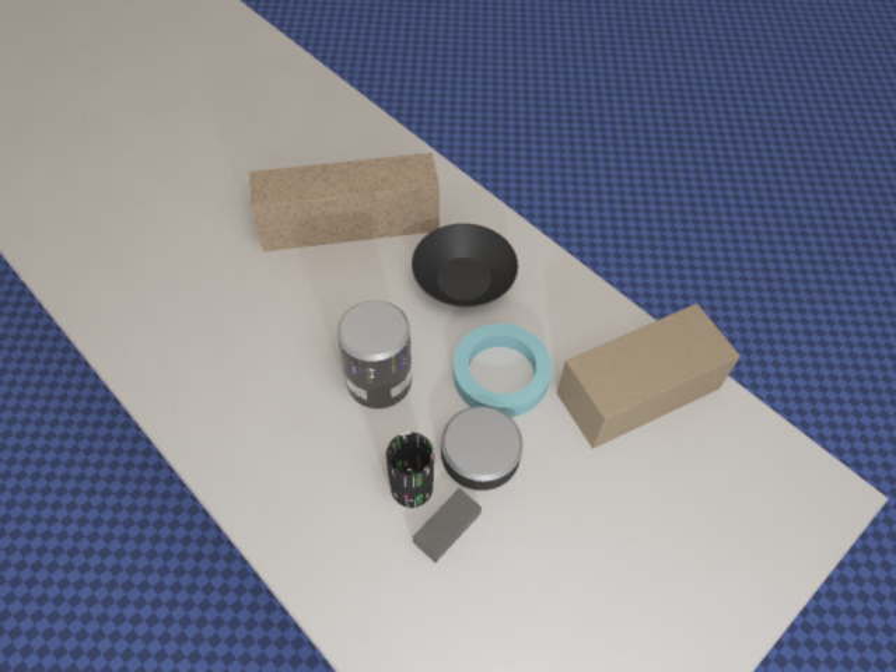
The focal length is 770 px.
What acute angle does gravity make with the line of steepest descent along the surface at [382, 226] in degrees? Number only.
0

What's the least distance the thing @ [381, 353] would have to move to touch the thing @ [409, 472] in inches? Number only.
2.9

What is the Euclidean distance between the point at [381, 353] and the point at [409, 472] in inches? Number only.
5.4

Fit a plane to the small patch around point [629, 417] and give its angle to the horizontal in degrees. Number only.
90

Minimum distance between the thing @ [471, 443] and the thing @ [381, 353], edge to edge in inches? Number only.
2.5

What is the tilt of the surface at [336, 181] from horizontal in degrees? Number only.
0

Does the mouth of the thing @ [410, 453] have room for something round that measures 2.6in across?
no

